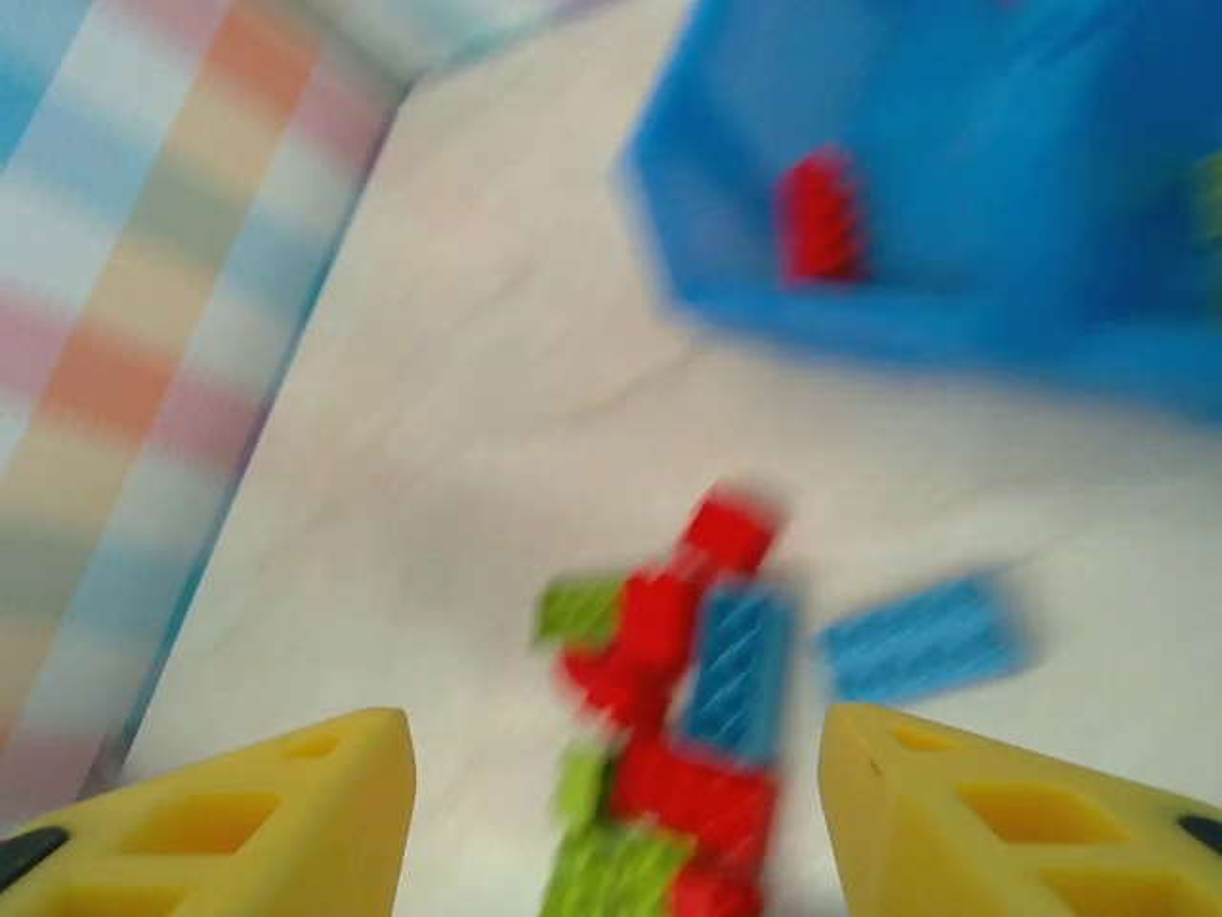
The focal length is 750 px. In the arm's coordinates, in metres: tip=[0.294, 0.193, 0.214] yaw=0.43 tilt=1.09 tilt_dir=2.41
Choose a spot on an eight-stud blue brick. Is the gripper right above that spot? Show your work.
Eight-stud blue brick: pixel (732, 717)
Spot straight below the gripper: (1006, 808)
Offset right in the image ≈ -0.087 m
Offset up in the image ≈ 0.036 m
Image right, in the arm's axes = (cos(yaw), sin(yaw)) = (cos(0.43), sin(0.43)) = (0.909, 0.417)
Image up, in the arm's axes = (-sin(yaw), cos(yaw)) = (-0.417, 0.909)
Move = offset right × image right + offset up × image up = -0.087 × (0.909, 0.417) + 0.036 × (-0.417, 0.909) = (-0.094, -0.004) m
Target = tip + move = (0.294, 0.193) + (-0.094, -0.004) = (0.200, 0.189) m
Distance to move = √((-0.094)² + (-0.004)²) = 0.094 m
Lined up (within 0.02 m)? 0.094 ≥ 0.02, so no
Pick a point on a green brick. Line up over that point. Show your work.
Green brick: pixel (613, 870)
Spot straight below the gripper: (1006, 808)
Offset right in the image ≈ -0.149 m
Offset up in the image ≈ -0.016 m
Image right, in the arm's axes = (cos(yaw), sin(yaw)) = (cos(0.43), sin(0.43)) = (0.909, 0.417)
Image up, in the arm's axes = (-sin(yaw), cos(yaw)) = (-0.417, 0.909)
Move = offset right × image right + offset up × image up = -0.149 × (0.909, 0.417) + (-0.016) × (-0.417, 0.909) = (-0.129, -0.077) m
Target = tip + move = (0.294, 0.193) + (-0.129, -0.077) = (0.165, 0.116) m
Distance to move = √((-0.129)² + (-0.077)²) = 0.150 m
Already lined up (within 0.02 m)? 0.150 ≥ 0.02, so no
